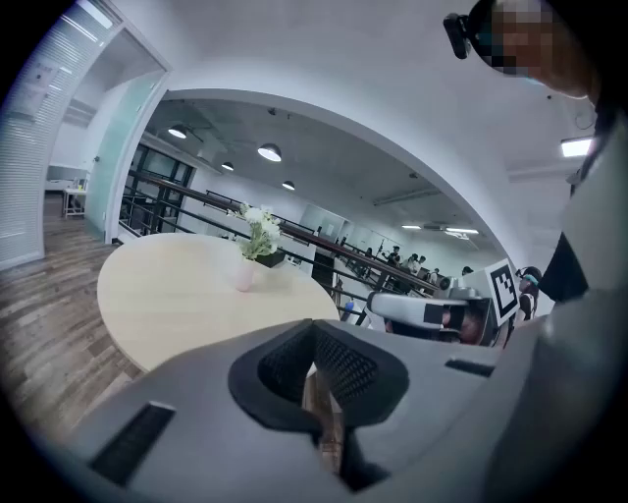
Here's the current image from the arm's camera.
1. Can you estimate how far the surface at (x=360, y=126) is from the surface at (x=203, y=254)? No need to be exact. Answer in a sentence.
The Euclidean distance from the surface at (x=203, y=254) to the surface at (x=360, y=126) measures 1662 mm.
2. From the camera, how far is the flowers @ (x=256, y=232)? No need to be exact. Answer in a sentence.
Seen from the camera, the flowers @ (x=256, y=232) lie at a depth of 501 mm.
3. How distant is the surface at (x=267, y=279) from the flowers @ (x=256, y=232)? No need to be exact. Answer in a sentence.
Taking depth into account, the flowers @ (x=256, y=232) and the surface at (x=267, y=279) are 282 mm apart.
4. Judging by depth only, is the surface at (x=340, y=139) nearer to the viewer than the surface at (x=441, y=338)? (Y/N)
N
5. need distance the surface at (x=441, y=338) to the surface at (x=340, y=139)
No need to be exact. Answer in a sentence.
The straight-line distance between the surface at (x=441, y=338) and the surface at (x=340, y=139) is 3813 mm.
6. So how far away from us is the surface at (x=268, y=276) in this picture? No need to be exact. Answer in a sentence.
The camera sees the surface at (x=268, y=276) at a depth of 726 mm.
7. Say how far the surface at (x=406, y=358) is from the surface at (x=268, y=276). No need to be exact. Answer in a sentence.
The vector from the surface at (x=406, y=358) to the surface at (x=268, y=276) has a length of 732 mm.
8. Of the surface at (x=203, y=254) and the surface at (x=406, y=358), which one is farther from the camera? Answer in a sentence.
Checking the surface at (x=406, y=358) against the surface at (x=203, y=254), the farther from the camera turns out to be the surface at (x=203, y=254).
